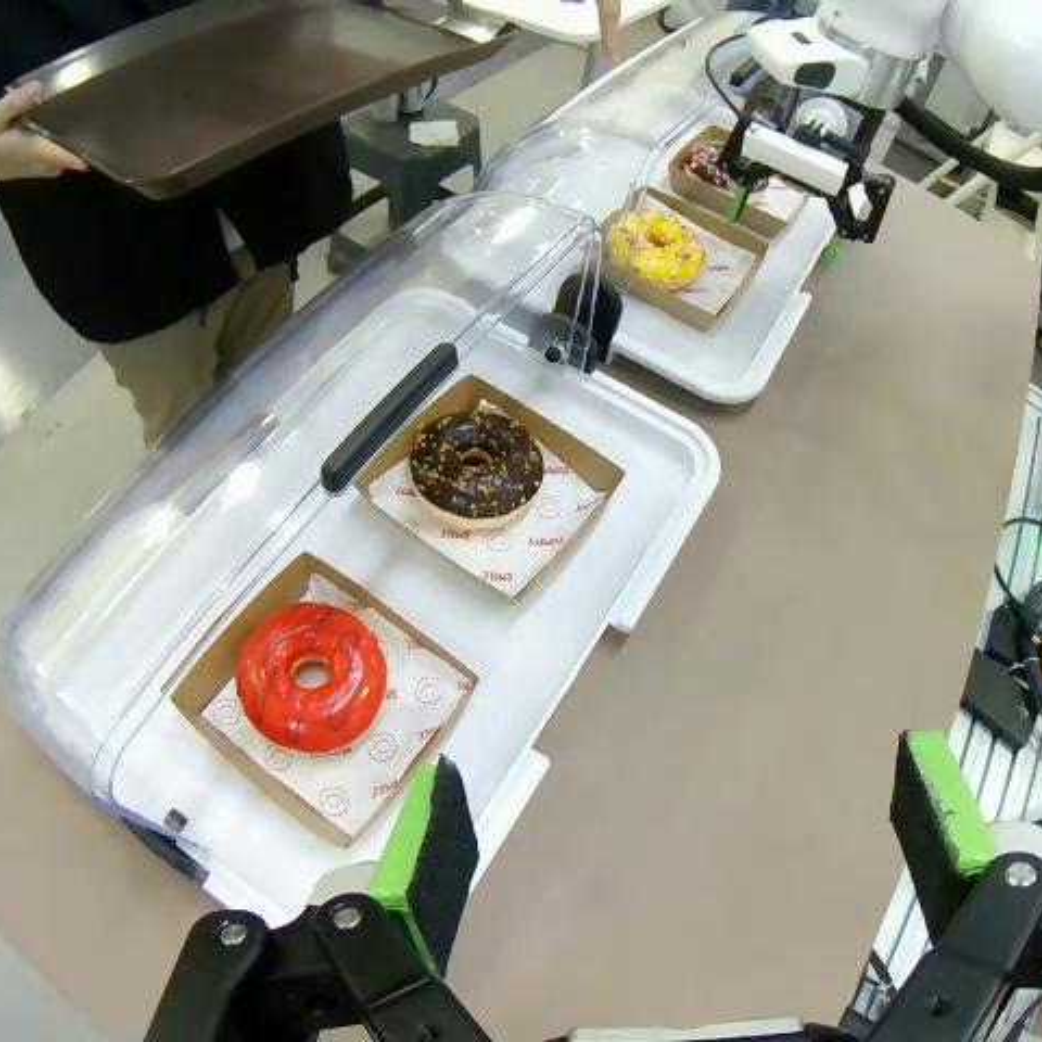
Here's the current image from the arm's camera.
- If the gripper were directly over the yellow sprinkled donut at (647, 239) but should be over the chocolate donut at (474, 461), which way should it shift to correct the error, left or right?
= left
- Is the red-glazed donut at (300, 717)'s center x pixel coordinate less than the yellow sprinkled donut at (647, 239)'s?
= yes
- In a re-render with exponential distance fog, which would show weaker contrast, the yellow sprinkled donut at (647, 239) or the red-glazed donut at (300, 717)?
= the yellow sprinkled donut
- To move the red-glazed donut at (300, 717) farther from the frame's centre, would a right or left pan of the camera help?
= right
